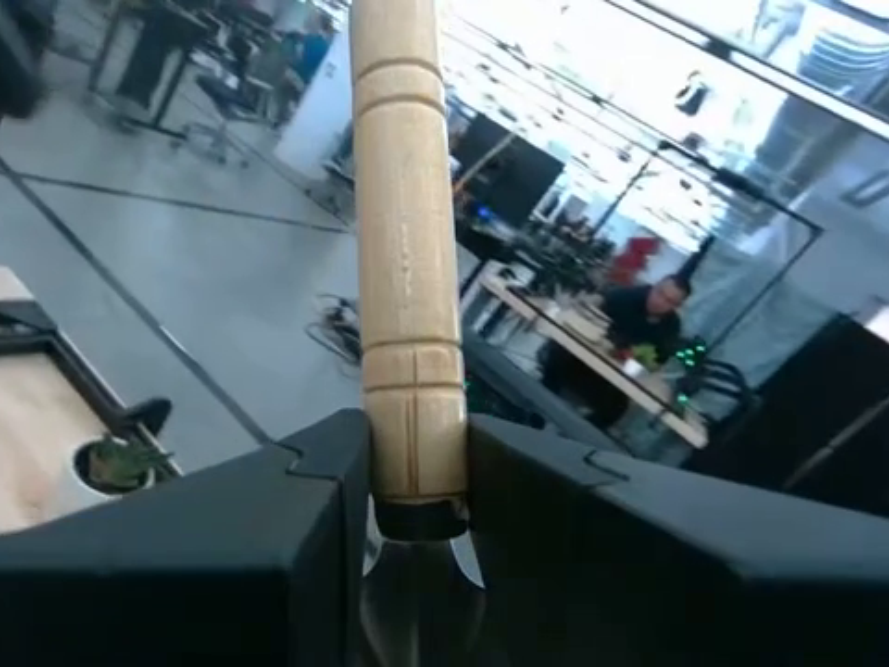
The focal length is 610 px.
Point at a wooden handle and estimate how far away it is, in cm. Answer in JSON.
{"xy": [415, 401], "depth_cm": 9.8}
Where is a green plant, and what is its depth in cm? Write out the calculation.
Position in the image: (123, 462)
Endpoints: (87, 458), (156, 473)
Span in the image = sqrt((156 - 87)^2 + (473 - 458)^2) = 71 px
Physical span: about 6.0 cm
Distance from the camera = focal length * physical span / span in the image = 610 * 6.0 / 71 = 51.5 cm
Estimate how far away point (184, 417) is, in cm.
228.1
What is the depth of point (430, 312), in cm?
10.0
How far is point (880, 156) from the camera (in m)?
3.922
